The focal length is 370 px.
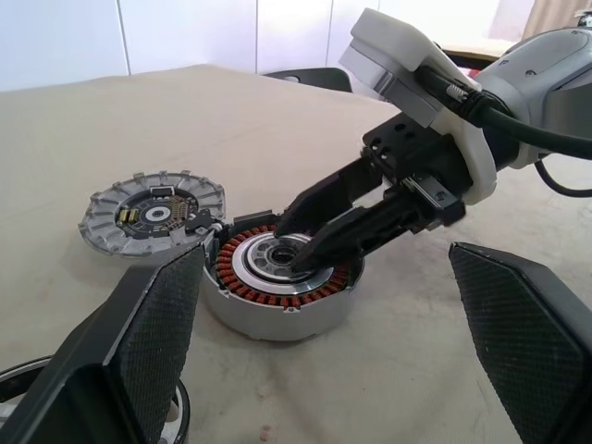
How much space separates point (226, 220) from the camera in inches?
11.29

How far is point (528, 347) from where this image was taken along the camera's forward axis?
0.225 ft

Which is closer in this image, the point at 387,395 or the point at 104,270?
the point at 387,395

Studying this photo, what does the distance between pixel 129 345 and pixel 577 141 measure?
5.36 inches

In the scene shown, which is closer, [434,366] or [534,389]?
[534,389]

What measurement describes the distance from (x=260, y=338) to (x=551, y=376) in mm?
138

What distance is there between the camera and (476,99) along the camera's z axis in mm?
126

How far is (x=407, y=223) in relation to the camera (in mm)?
187

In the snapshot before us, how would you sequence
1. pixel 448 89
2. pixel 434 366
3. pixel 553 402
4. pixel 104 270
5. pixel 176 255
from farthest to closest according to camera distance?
pixel 104 270, pixel 434 366, pixel 448 89, pixel 176 255, pixel 553 402

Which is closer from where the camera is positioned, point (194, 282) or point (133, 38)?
point (194, 282)

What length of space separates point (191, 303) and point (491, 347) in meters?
0.071

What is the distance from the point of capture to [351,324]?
0.658 ft

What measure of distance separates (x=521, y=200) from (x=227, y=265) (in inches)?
11.76

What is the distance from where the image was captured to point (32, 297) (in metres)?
0.206

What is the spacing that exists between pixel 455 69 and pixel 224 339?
0.161m

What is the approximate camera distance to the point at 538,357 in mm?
66

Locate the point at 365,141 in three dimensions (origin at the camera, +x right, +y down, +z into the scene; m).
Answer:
(0.038, -0.044, 0.199)

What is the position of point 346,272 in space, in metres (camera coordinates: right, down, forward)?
(0.028, 0.026, 0.201)

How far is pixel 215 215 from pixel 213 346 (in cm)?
8.5

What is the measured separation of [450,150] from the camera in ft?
0.567

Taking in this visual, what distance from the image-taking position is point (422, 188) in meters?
0.171

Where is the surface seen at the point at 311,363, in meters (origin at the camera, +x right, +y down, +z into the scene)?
(0.008, 0.067, 0.177)

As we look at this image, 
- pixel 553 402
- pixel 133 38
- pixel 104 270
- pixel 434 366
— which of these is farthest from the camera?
pixel 133 38
